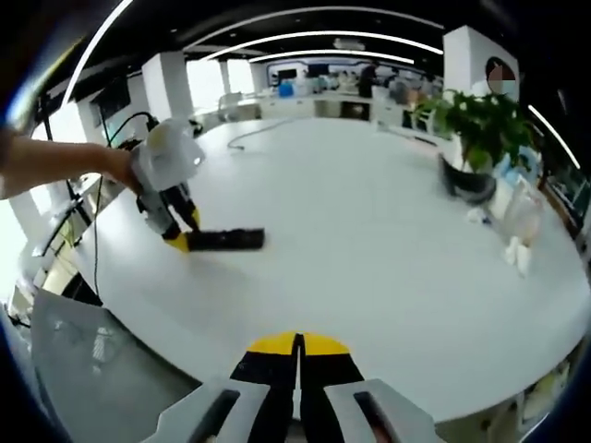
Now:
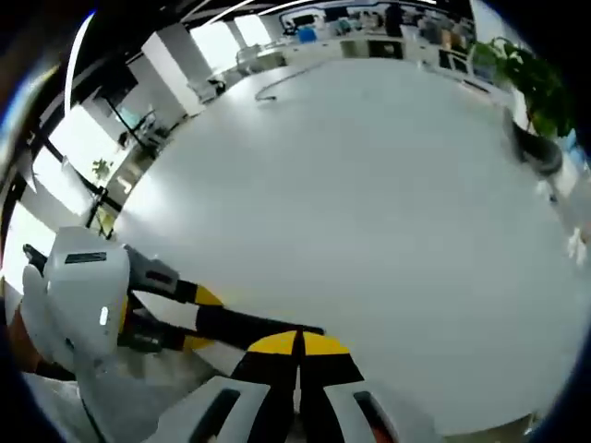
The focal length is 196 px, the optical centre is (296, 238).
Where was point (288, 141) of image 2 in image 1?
[249, 186]
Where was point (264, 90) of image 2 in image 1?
[236, 140]
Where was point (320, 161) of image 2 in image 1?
[271, 203]
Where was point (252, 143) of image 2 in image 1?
[219, 184]
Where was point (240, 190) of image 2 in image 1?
[204, 220]
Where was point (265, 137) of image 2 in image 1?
[230, 181]
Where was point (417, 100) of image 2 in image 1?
[364, 155]
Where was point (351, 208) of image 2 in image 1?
[290, 236]
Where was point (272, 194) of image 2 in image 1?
[230, 224]
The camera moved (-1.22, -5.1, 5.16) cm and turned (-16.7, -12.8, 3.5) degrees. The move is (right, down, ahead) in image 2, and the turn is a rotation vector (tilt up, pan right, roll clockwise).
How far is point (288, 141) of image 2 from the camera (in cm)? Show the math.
Match in image 1: (249, 186)
Lens distortion: too large to triangulate
Depth by eye ~ 32.6 cm
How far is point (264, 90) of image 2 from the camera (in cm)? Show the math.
Match in image 1: (236, 140)
Lens distortion: too large to triangulate
Depth by eye ~ 56.2 cm
